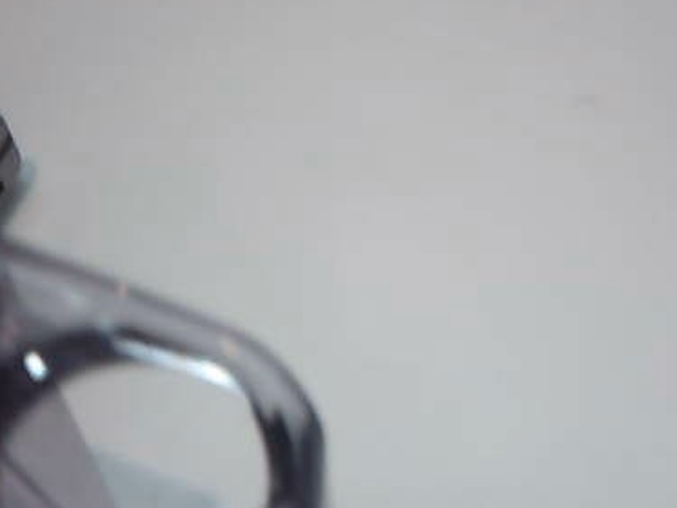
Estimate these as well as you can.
Point <33, 167> and point <144, 307>: which of them is farther from the lens? Reply in plain English.
=> That would be point <33, 167>.
Find the depth of point <636, 338>. Reply in plain English.
=> That's 187 millimeters.
Checking: how far is point <240, 60> from my camera right now? Reply in plain English.
=> Roughly 288 millimeters from the viewpoint.
Can you estimate how far point <144, 307> is from point <273, 483>? Reply in plain English.
=> That's roughly 63 millimeters.
please estimate depth for point <273, 483>
Reply in plain English.
=> 172 millimeters, roughly.
